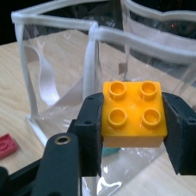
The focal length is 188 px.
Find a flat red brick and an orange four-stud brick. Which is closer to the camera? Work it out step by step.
Flat red brick: pixel (3, 145), depth: about 28.0 cm
Orange four-stud brick: pixel (132, 113), depth: about 9.7 cm
Depths: 9.7 < 28.0
Closer: orange four-stud brick
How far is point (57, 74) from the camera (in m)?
0.27
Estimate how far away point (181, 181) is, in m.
0.27
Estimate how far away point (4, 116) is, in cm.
33.8
